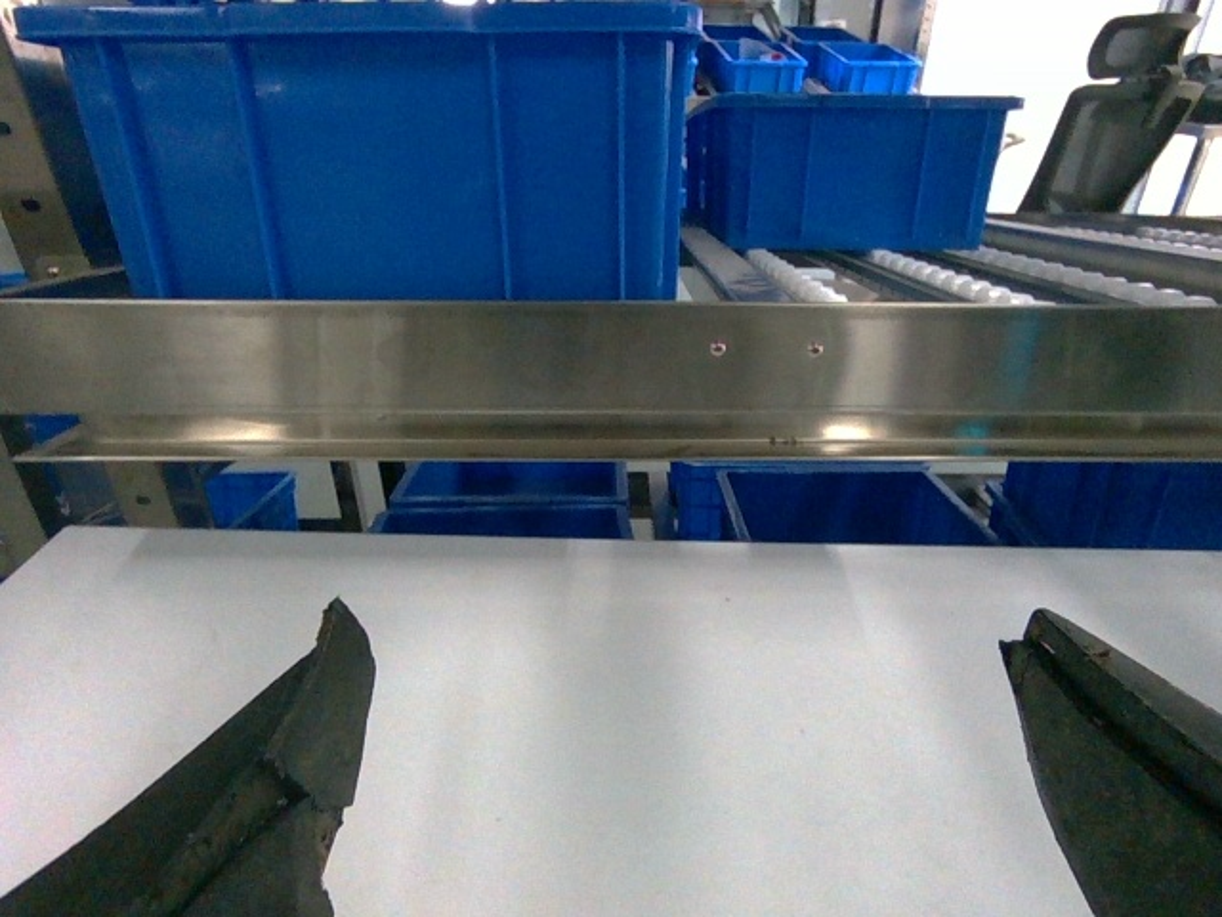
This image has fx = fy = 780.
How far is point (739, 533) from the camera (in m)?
1.05
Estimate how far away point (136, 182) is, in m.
0.43
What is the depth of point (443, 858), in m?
0.35
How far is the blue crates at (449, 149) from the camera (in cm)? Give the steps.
Physical span ~ 33.4 cm
Opposite edges: (88, 149), (684, 149)
Span in the image = 684 - 88 = 596 px
Distance = focal length * physical span / span in the image = 780 * 33.4 / 596 = 43.7 cm
